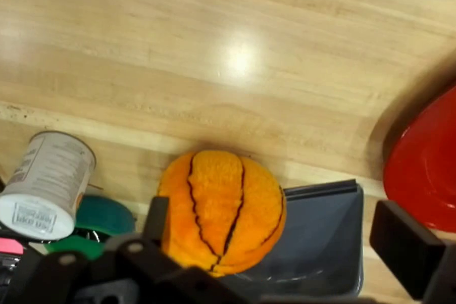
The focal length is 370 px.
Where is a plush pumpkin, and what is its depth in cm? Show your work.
Pixel: (223, 191)
Edge pixels: (219, 151), (226, 273)
Span in the image = √((226 - 219)² + (273 - 151)²) = 122 px
Physical span ≈ 12.2 cm
Depth = focal length × physical span / span in the image = 370 × 12.2 / 122 = 37.0 cm
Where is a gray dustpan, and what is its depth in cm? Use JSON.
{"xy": [311, 265], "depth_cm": 54.4}
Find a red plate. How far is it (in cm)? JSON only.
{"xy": [454, 177], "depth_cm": 38.1}
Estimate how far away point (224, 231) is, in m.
0.34
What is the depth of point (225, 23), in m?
0.29
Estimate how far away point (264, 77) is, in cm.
32.3
